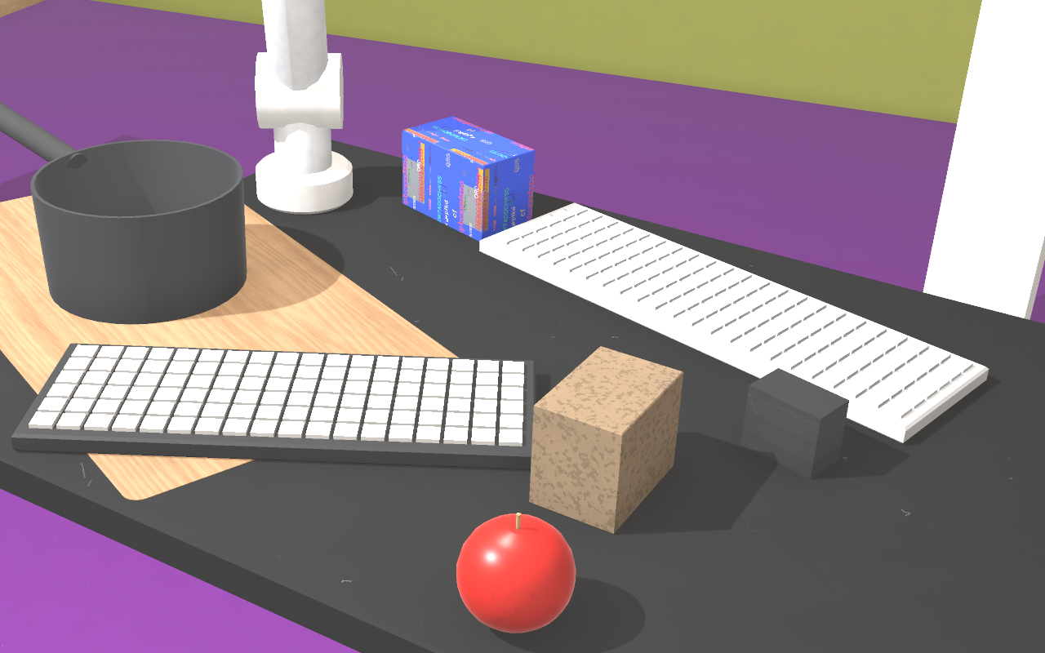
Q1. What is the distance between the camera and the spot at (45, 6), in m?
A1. About 4.766 meters from the camera.

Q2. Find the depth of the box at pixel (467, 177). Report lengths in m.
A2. It's 1.224 meters away.

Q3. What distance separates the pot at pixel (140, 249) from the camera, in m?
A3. 1.046 meters.

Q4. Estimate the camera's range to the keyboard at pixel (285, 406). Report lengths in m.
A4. Around 0.951 meters.

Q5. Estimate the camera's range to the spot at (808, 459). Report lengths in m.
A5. Depth: 0.916 meters.

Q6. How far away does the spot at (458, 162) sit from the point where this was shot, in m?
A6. Close to 1.227 meters.

